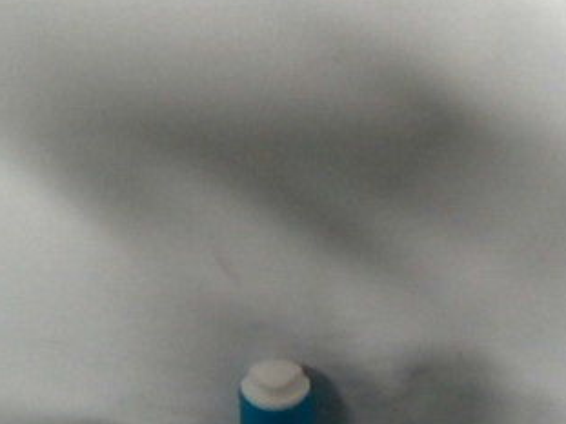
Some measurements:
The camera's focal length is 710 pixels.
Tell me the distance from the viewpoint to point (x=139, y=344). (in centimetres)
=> 16.1
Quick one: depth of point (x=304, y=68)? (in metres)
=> 0.142
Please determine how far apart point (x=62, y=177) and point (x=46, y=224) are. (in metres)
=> 0.012
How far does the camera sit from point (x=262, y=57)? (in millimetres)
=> 143
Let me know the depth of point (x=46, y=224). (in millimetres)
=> 156
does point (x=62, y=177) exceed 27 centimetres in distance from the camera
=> nope
